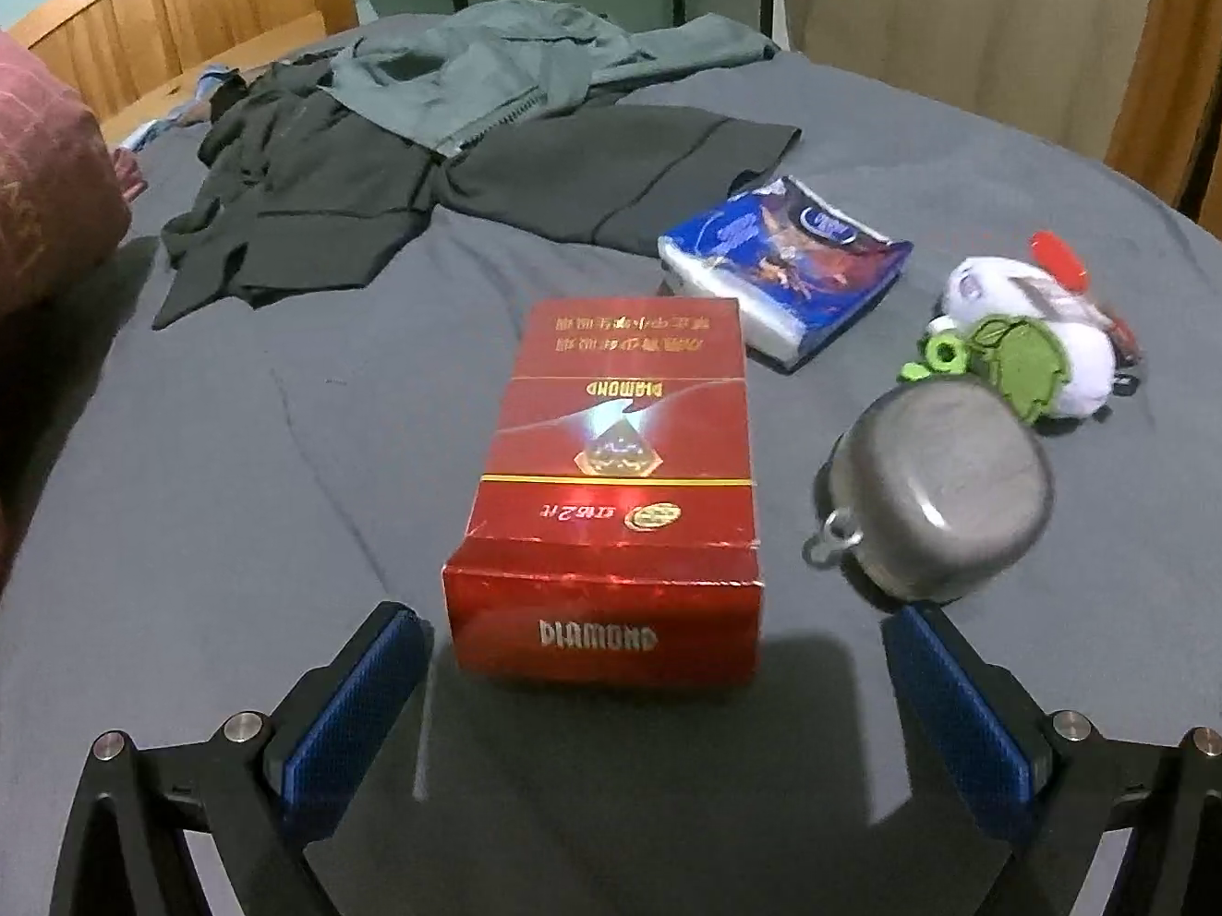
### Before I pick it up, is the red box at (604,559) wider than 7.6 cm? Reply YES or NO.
NO

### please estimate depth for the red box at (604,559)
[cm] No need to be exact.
9 cm

